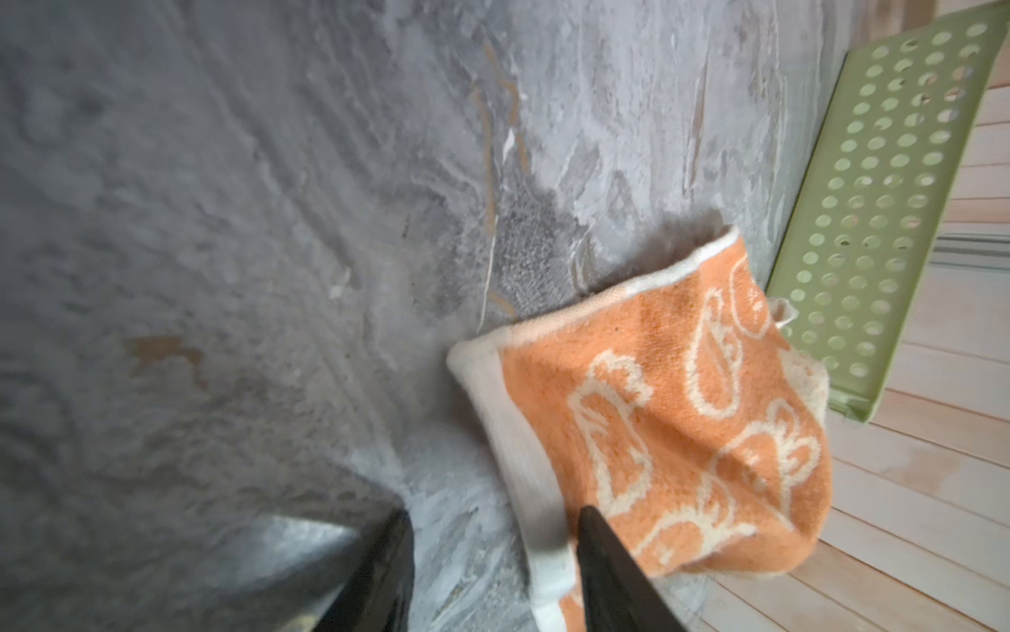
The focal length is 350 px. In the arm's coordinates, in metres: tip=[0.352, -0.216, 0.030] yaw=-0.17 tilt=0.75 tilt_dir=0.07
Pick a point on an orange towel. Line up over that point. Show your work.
Orange towel: pixel (650, 404)
Going straight down, the gripper lands at: (452, 492)
Gap right in the picture: about 0.079 m
Gap up in the picture: about 0.007 m
Picture right, in the arm's axes = (cos(yaw), sin(yaw)) = (cos(-0.17), sin(-0.17)) = (0.986, -0.169)
Picture up, in the arm's axes = (-sin(yaw), cos(yaw)) = (0.169, 0.986)
Move = gap right * picture right + gap up * picture up = 0.079 * (0.986, -0.169) + 0.007 * (0.169, 0.986) = (0.079, -0.006) m
Goal = tip + move = (0.352, -0.216) + (0.079, -0.006) = (0.431, -0.222) m
Distance to move = sqrt(0.079^2 + (-0.006)^2) = 0.079 m
Lined up already (within 0.02 m)? 0.079 >= 0.02, so no
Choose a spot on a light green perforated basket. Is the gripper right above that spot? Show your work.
Light green perforated basket: pixel (854, 255)
Going straight down, the gripper lands at: (452, 492)
Gap right in the picture: about 0.335 m
Gap up in the picture: about 0.043 m
Picture right, in the arm's axes = (cos(yaw), sin(yaw)) = (cos(-0.17), sin(-0.17)) = (0.986, -0.169)
Picture up, in the arm's axes = (-sin(yaw), cos(yaw)) = (0.169, 0.986)
Move = gap right * picture right + gap up * picture up = 0.335 * (0.986, -0.169) + 0.043 * (0.169, 0.986) = (0.338, -0.014) m
Goal = tip + move = (0.352, -0.216) + (0.338, -0.014) = (0.690, -0.230) m
Distance to move = sqrt(0.338^2 + (-0.014)^2) = 0.338 m
Lined up (within 0.02 m)? 0.338 >= 0.02, so no
